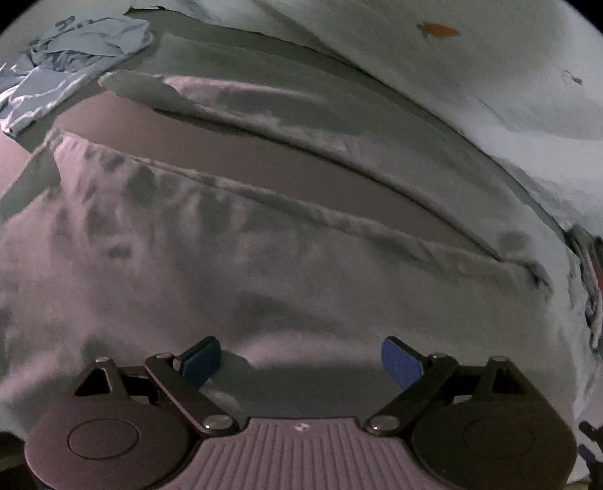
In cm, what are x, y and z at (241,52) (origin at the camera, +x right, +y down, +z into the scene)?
(-9.4, -32.5, 31.9)

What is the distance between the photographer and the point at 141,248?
0.164m

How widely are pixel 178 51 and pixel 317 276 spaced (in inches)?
14.76

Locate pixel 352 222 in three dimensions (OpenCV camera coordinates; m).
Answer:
(0.041, -0.040, 0.234)

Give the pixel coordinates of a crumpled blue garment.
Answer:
(75,56)

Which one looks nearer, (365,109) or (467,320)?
(467,320)

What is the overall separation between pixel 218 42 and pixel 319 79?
0.182m

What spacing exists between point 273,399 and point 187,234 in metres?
0.122

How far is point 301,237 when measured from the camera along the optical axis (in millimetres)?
213

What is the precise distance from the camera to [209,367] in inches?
4.78

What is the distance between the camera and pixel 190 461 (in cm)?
4.5

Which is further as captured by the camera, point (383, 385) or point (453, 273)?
point (453, 273)

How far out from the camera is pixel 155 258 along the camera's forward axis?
0.541 ft

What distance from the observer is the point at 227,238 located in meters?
0.190

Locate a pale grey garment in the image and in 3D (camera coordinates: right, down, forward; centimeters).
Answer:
(264, 271), at (-2.7, 0.1, 19.0)

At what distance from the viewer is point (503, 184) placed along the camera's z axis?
1.448 ft

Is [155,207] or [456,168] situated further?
[456,168]

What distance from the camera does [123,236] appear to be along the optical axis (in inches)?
6.37

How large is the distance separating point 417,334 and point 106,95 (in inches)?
15.78
